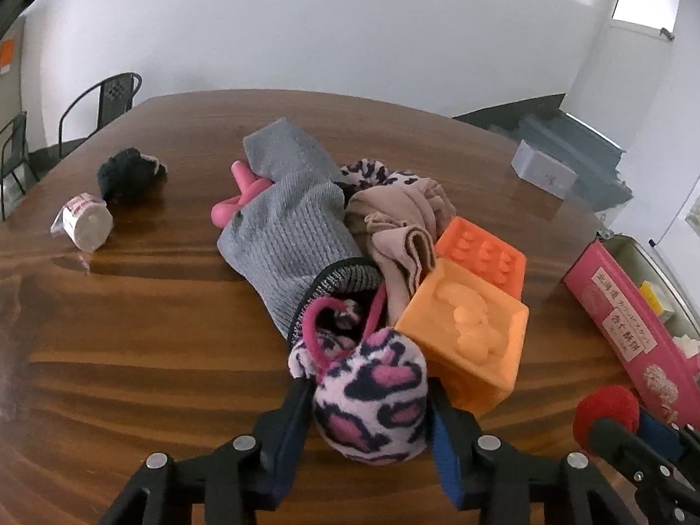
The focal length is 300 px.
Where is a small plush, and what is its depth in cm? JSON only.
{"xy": [371, 392], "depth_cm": 9.2}
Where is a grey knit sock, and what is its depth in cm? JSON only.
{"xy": [289, 240], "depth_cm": 14.1}
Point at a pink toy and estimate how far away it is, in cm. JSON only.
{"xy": [251, 185], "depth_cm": 19.6}
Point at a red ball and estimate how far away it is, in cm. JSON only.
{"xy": [613, 401], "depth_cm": 10.9}
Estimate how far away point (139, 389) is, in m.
0.117
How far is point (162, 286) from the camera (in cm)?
15.9
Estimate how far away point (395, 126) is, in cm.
46.1
